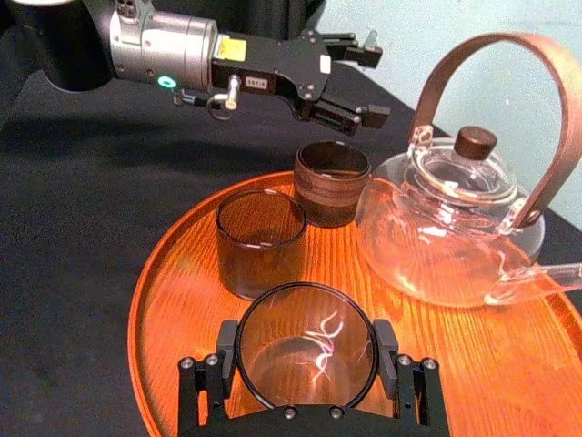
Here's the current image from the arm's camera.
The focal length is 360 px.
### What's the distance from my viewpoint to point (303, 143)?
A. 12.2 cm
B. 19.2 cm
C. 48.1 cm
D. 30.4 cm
C. 48.1 cm

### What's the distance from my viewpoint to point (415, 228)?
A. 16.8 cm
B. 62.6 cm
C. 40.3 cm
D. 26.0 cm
D. 26.0 cm

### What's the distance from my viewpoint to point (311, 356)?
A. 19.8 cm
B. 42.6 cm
A. 19.8 cm

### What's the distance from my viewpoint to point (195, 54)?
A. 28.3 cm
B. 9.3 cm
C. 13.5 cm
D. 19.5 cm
A. 28.3 cm

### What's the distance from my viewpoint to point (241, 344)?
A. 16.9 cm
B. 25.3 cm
A. 16.9 cm

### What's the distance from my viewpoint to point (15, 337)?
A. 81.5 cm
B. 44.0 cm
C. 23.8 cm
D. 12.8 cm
C. 23.8 cm

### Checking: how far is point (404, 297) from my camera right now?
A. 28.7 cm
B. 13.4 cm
A. 28.7 cm

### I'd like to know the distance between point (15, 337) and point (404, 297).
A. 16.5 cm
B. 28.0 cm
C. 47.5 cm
B. 28.0 cm

